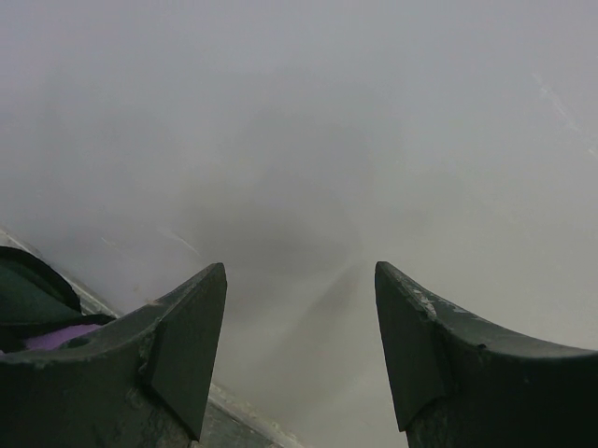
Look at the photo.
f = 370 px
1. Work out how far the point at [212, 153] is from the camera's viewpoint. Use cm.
About 16.2 cm
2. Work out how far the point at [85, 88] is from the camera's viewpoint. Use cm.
About 16.3 cm
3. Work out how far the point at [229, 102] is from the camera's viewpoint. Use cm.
About 14.4 cm
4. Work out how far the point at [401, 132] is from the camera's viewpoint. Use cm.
About 13.0 cm
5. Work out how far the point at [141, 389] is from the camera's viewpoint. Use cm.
About 7.1 cm
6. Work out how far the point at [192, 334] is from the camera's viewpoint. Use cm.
About 10.3 cm
